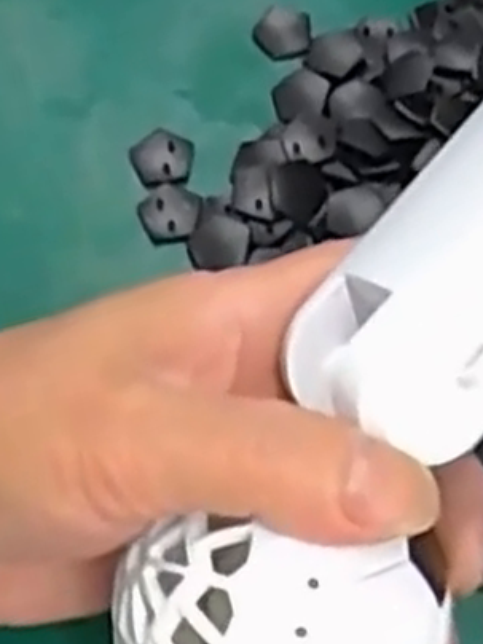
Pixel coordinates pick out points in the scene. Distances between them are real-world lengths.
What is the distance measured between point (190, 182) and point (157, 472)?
0.517 feet

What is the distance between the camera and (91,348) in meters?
0.213

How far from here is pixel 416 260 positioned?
21.8cm

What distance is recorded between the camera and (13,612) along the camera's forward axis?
239 mm

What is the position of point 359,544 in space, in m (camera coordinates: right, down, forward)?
(0.020, 0.038, 0.199)

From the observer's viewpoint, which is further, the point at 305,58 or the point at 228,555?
the point at 305,58

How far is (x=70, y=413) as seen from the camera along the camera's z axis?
202mm

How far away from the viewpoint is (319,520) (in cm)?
19.5

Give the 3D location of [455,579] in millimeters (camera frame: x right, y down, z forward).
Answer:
(41, 49, 224)

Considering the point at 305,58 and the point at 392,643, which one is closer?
the point at 392,643

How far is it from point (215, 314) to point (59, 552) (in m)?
0.053

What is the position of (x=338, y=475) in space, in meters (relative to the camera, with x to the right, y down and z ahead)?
(0.017, 0.026, 0.196)

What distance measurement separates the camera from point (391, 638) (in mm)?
203

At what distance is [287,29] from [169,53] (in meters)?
0.040

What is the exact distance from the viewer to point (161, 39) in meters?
0.363

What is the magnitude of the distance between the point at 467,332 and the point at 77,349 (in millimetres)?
73

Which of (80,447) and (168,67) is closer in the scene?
(80,447)

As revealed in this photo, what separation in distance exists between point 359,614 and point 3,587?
0.074 meters

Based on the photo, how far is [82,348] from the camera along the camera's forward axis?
21.4 centimetres

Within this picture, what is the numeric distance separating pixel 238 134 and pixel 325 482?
0.577ft

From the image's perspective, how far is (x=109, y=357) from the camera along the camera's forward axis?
21.1cm
